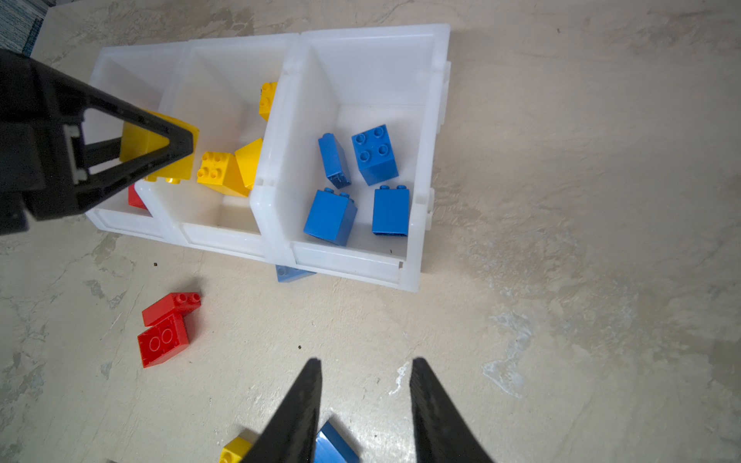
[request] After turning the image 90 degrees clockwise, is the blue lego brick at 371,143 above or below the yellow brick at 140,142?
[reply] below
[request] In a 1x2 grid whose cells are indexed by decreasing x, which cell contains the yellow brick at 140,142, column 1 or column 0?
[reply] column 1
